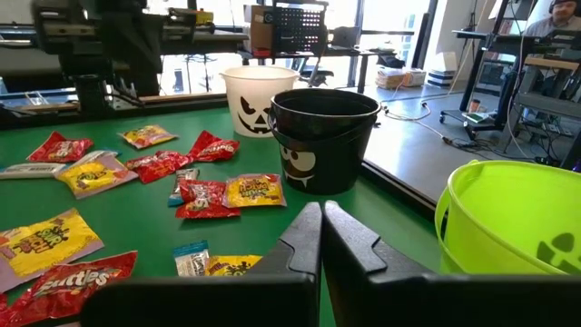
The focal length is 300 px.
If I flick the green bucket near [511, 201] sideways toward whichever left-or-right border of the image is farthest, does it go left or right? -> left
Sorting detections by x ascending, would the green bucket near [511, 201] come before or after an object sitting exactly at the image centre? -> after
